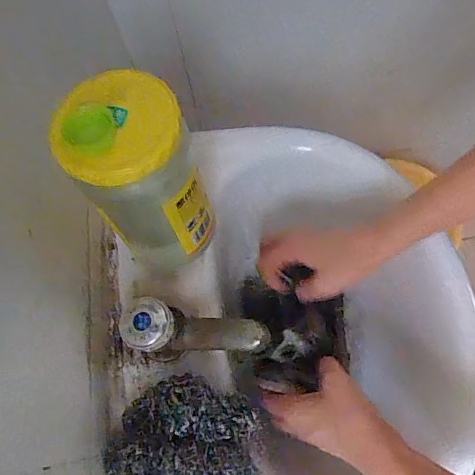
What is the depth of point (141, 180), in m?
0.304
